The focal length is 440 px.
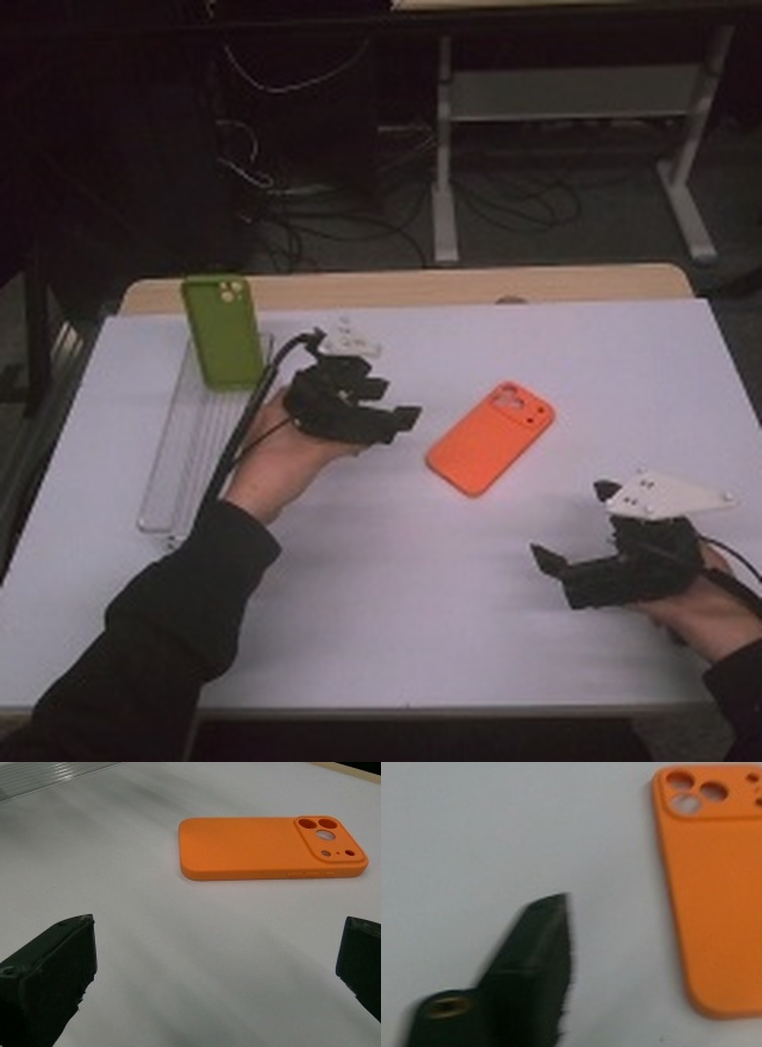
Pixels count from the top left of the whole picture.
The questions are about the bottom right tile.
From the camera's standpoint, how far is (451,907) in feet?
0.740

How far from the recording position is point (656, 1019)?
188 mm

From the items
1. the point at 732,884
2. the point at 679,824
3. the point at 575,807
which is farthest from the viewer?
the point at 575,807

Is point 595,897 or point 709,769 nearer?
point 595,897

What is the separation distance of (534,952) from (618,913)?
14.2 cm

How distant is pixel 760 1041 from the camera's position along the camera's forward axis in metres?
0.179

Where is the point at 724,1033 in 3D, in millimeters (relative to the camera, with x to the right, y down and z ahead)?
(65, 55, 182)

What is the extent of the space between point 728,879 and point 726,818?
4.0 cm

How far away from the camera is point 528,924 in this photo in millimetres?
90

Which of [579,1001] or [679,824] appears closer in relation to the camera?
[579,1001]

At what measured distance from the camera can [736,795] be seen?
0.782 ft

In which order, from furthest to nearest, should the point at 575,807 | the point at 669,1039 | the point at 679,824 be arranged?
1. the point at 575,807
2. the point at 679,824
3. the point at 669,1039

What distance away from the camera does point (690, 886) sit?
0.209m

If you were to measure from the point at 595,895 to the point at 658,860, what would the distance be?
40 mm

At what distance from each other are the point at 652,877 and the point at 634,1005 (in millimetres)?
70

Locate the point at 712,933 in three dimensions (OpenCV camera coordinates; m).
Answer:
(0.064, 0.013, 0.195)

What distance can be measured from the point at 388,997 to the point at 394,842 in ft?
0.290

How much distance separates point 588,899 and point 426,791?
0.121 metres

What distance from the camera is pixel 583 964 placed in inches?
8.03

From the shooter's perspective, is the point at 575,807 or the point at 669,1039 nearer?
the point at 669,1039

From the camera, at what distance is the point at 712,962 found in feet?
0.617

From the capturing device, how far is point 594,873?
231mm

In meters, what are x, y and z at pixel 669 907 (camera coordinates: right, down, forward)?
(0.049, 0.001, 0.217)
